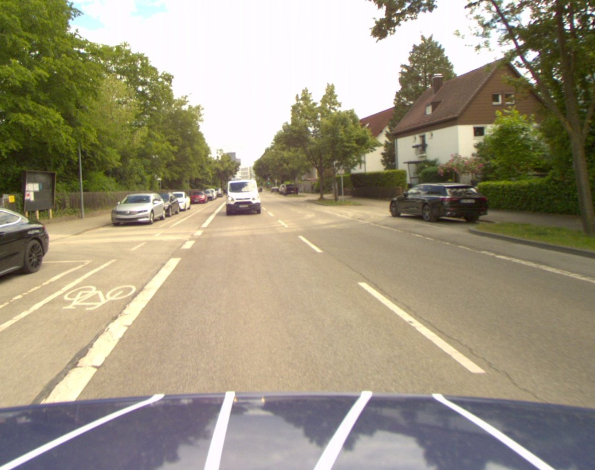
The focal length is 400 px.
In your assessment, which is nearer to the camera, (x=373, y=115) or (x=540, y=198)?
(x=540, y=198)

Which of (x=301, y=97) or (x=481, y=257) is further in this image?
(x=301, y=97)

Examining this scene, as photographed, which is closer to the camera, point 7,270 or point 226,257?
point 7,270

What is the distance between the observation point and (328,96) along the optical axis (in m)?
36.6

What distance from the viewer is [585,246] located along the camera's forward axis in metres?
9.76

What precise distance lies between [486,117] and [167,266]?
32461mm

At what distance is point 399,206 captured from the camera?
18.6 meters

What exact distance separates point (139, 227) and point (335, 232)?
9.27m

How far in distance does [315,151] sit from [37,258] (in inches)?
1213

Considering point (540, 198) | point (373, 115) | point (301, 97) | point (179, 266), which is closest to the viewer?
point (179, 266)

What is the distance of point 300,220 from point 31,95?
13.4 metres

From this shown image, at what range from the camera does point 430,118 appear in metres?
37.3

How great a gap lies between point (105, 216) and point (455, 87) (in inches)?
1256

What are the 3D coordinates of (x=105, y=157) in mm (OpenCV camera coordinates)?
(-11358, -4512, 22034)

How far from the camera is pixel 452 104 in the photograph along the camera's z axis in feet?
117

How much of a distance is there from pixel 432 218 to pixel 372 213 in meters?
5.75

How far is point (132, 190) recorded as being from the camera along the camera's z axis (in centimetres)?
3041

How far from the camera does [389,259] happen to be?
9010 millimetres

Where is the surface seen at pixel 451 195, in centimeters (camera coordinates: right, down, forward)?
(528, -148, 1541)

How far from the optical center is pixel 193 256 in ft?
32.2

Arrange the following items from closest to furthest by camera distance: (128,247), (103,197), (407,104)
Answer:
(128,247) < (103,197) < (407,104)

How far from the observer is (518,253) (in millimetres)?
9790

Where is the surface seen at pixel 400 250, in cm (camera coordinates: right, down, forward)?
(230, 32, 1007)
